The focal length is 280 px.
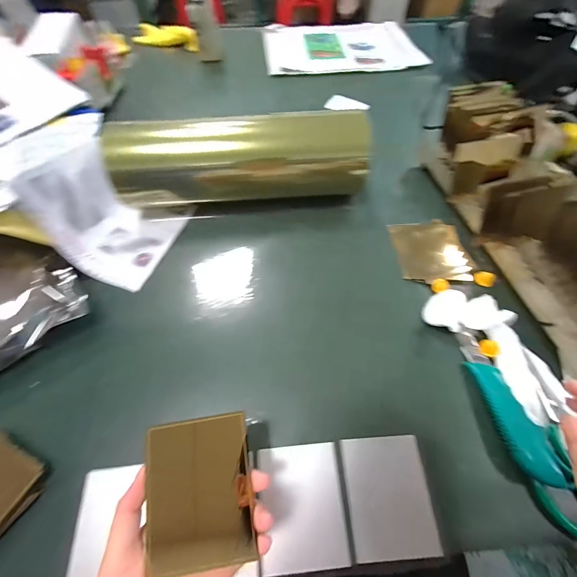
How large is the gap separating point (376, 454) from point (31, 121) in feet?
2.328

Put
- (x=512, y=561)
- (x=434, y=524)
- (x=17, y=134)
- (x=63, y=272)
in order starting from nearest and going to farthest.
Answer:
(x=434, y=524) < (x=63, y=272) < (x=17, y=134) < (x=512, y=561)

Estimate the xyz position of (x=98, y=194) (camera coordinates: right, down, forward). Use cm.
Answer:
(-29.3, -14.4, 43.2)

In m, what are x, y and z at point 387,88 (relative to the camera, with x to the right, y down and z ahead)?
(0.229, -0.463, 0.651)

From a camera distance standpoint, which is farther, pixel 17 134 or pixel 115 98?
pixel 115 98

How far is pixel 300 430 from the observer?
1.485 ft

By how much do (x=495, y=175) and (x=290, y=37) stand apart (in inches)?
26.37

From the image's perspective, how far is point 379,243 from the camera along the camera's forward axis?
0.446m

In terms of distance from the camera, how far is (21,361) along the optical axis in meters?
0.342

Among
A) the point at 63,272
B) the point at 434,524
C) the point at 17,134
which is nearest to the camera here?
the point at 434,524

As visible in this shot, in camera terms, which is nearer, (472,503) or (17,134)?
(472,503)

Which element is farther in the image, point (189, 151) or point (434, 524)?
point (189, 151)

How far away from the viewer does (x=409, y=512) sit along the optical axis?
0.274 m

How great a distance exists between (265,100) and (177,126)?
15.36 inches

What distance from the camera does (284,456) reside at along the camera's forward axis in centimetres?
35.0

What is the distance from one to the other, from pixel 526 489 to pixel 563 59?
74.3 cm

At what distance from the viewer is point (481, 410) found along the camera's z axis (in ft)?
1.039

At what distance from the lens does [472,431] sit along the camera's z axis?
0.309m

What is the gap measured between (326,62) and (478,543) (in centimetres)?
90.7

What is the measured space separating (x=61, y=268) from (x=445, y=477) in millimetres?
529

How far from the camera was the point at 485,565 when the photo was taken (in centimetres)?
80.6

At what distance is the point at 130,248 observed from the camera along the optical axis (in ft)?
1.400

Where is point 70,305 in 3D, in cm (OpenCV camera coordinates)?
(-27.1, 2.1, 35.0)
